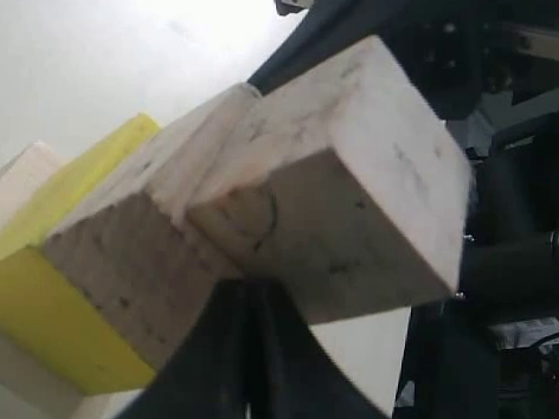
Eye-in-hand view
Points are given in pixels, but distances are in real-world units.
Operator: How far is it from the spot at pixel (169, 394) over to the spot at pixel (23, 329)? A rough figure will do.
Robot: 5in
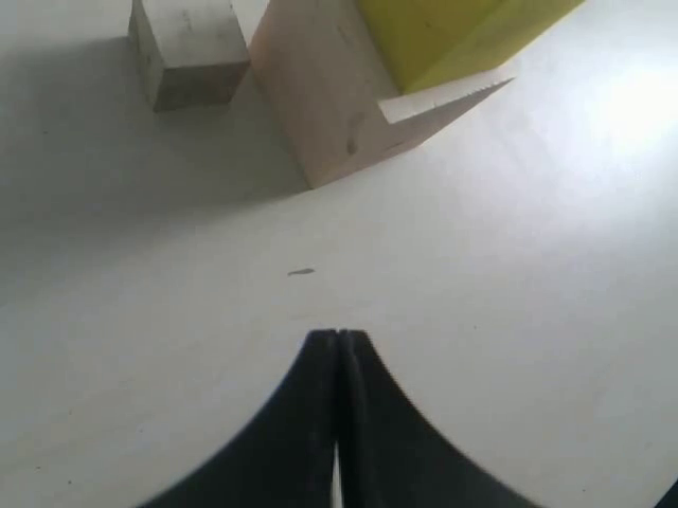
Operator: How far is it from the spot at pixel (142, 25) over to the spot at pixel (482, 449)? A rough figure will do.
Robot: 10in
